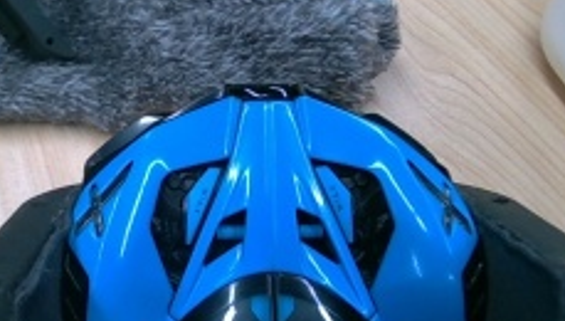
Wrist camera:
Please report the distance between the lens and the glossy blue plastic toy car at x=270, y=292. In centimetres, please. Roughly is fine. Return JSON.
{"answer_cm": 7}
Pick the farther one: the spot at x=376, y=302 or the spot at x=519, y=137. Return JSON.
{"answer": "spot at x=519, y=137"}
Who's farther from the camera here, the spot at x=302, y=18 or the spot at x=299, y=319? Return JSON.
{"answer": "spot at x=302, y=18"}
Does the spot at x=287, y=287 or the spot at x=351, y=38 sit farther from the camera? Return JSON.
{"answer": "spot at x=351, y=38"}
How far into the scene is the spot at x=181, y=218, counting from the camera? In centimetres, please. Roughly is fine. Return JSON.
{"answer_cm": 7}
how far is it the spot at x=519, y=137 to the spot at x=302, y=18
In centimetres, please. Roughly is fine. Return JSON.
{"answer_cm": 10}
